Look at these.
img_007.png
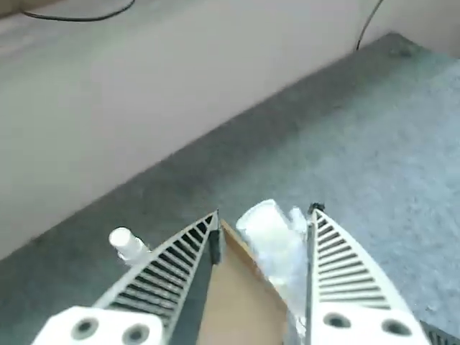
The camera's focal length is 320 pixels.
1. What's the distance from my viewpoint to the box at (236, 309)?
35.5 centimeters
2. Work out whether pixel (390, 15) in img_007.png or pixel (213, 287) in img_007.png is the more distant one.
Pixel (390, 15) in img_007.png
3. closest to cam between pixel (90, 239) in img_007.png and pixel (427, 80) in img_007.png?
Pixel (90, 239) in img_007.png
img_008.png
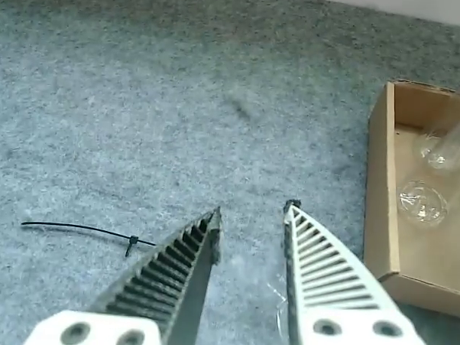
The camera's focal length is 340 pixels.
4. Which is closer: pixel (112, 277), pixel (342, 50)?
Pixel (112, 277)
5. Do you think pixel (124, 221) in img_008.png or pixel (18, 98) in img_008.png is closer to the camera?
Pixel (124, 221) in img_008.png
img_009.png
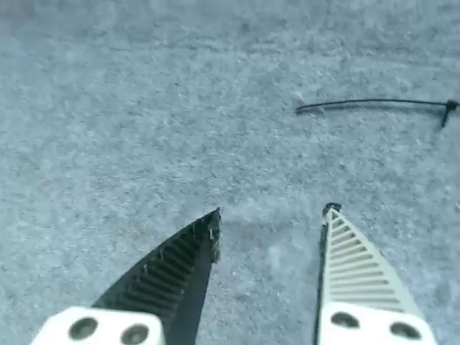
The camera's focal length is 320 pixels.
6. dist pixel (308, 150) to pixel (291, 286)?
8.2 centimeters
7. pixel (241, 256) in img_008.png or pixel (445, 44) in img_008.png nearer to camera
Pixel (241, 256) in img_008.png
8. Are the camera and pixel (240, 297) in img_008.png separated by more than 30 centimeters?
No
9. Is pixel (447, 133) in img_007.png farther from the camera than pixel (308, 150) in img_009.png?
Yes
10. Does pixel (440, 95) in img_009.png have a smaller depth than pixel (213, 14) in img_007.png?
Yes
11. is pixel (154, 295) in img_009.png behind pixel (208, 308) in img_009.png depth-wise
No
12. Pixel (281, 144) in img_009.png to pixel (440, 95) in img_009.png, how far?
8.4 centimeters
